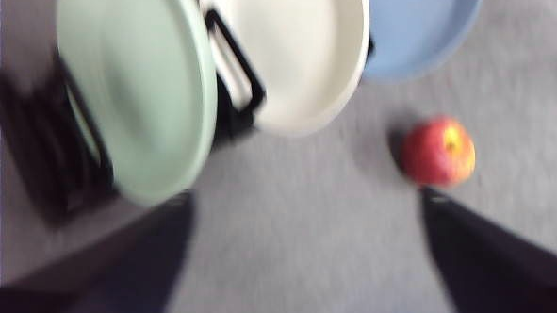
Question: which way must the green plate at (135,51) travel sideways to end up centred in the photo?
Answer: Right.

Question: what side of the gripper is the apple on, horizontally speaking, in this image?
Answer: Right.

Question: Toward the green plate at (135,51) in the image: is the apple moved up or down?
Answer: Up.

Question: Does a forward move of 19 cm leave the gripper's fingertips short of the apple?
Answer: Yep.

Question: Is a 10 cm forward movement of the gripper going to overshoot the green plate at (135,51) with the fingertips?
Answer: Nope.

